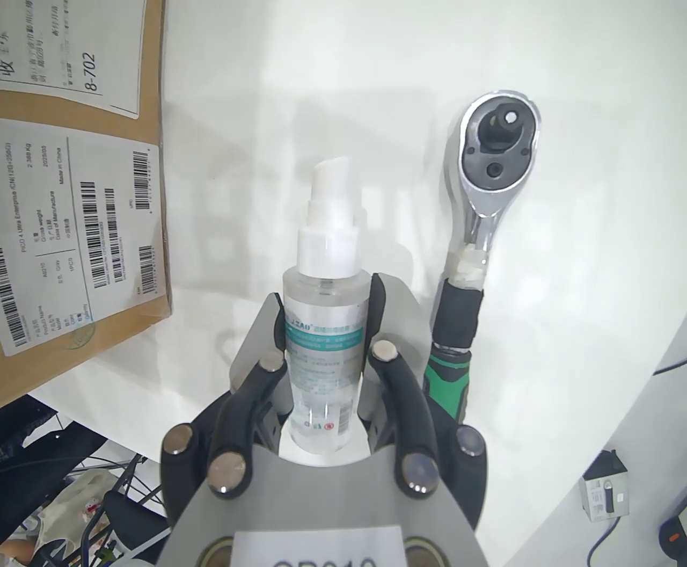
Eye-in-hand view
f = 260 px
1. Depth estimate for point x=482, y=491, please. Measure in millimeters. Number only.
60
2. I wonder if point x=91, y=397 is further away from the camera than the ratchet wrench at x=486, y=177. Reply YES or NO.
YES
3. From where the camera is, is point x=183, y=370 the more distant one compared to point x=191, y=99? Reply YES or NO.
YES
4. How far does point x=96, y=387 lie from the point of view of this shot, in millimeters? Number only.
271
